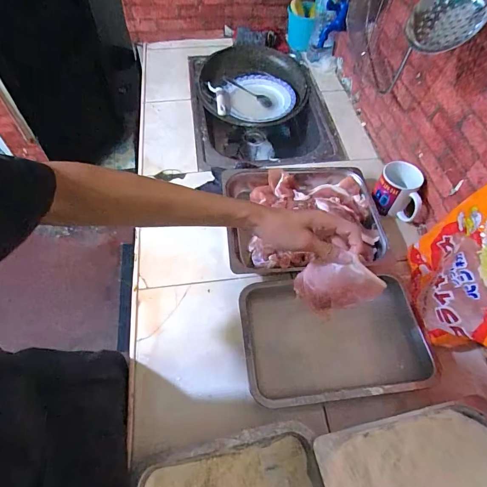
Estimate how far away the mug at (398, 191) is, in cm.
72.6
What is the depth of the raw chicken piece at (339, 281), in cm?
50.6
